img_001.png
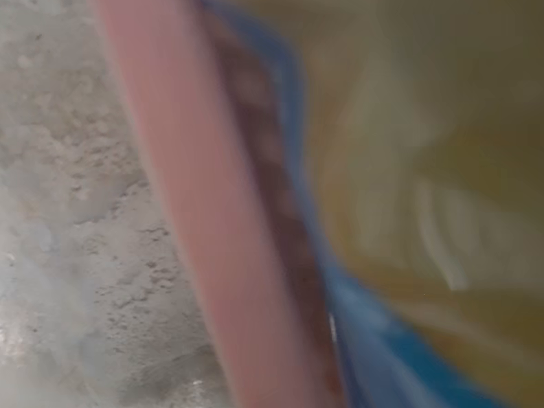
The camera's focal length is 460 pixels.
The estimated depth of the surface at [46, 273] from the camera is 0.123 meters.
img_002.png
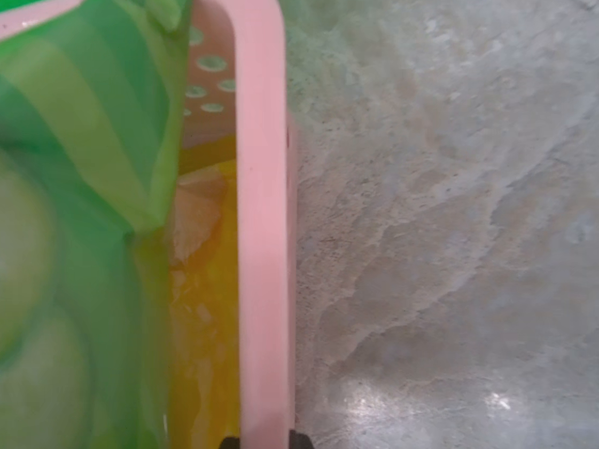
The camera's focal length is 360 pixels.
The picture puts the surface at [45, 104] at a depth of 0.059 meters.
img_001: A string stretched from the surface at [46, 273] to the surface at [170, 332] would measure 0.042 meters.
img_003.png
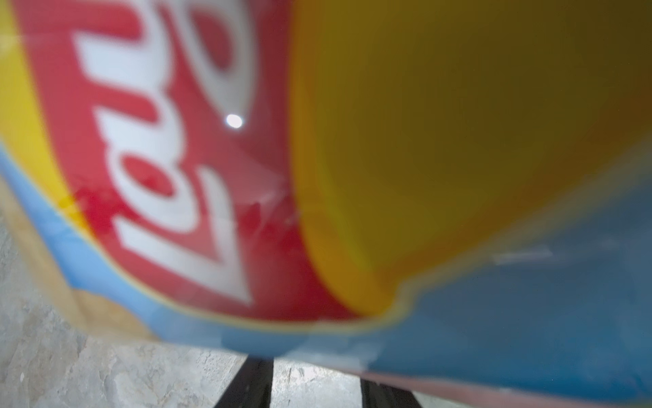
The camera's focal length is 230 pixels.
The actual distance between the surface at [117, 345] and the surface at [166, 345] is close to 0.056 meters.
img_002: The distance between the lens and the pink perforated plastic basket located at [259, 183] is 0.076 meters.
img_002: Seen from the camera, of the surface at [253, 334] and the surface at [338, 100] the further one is the surface at [338, 100].
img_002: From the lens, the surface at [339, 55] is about 0.157 meters away.
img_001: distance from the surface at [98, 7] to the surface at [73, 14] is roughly 0.007 meters
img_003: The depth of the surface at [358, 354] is 0.099 meters.
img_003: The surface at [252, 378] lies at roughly 0.066 meters from the camera.
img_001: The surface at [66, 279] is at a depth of 0.125 meters.
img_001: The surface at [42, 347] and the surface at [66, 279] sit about 0.021 meters from each other.
